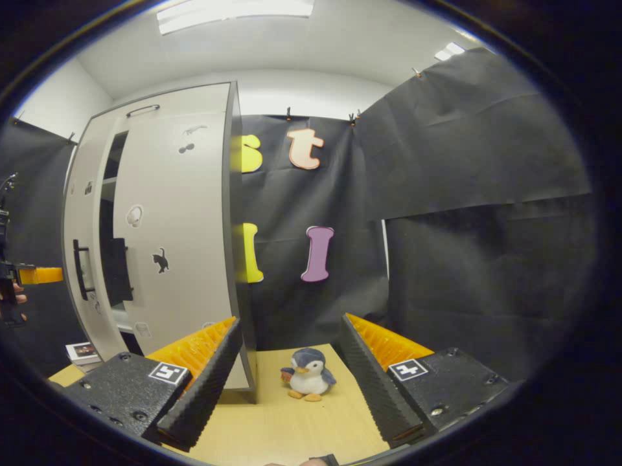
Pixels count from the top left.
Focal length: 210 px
quick q: point (x=300, y=131) under 1500 mm from the cam? Return JSON.
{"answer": true}
How much depth separates the stuffed penguin seen at (x=308, y=383) from point (x=387, y=110) (mm)? Return JSON.
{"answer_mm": 344}
How far is the cabinet seen at (x=173, y=258) from me, looking through this camera (mm)? Return JSON.
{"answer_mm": 366}
please estimate depth for point (x=157, y=213)
In mm, please. Return JSON.
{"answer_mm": 357}
Which of the two, point (x=204, y=104) or point (x=394, y=347), is further from the camera? Return JSON.
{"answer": "point (x=204, y=104)"}
